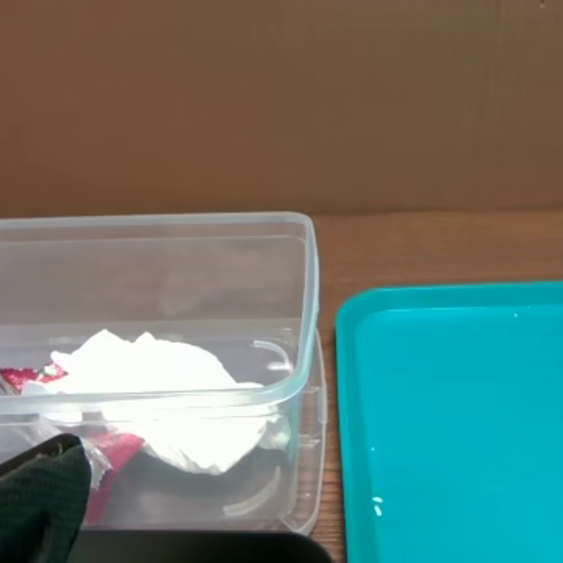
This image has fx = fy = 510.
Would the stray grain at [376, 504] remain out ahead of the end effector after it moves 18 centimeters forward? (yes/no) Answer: No.
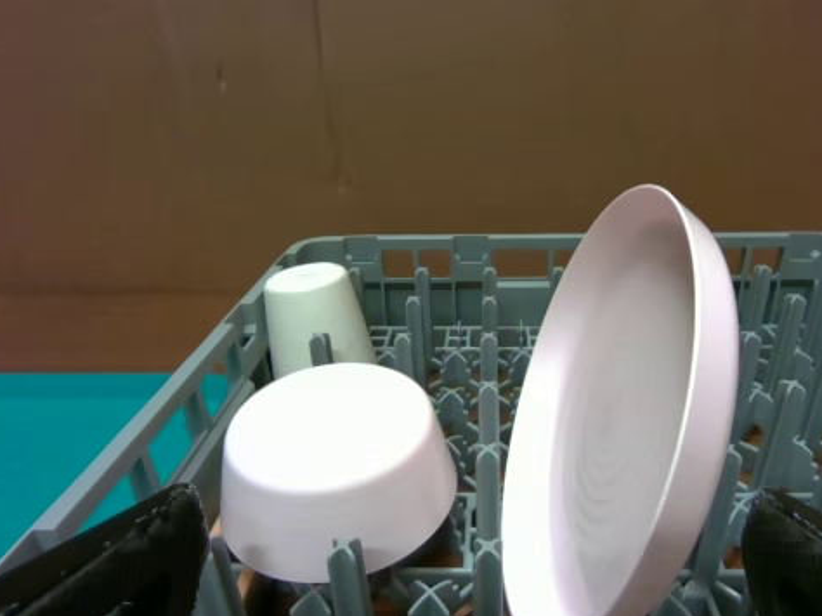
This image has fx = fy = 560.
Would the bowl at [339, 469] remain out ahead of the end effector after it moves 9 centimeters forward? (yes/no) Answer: Yes.
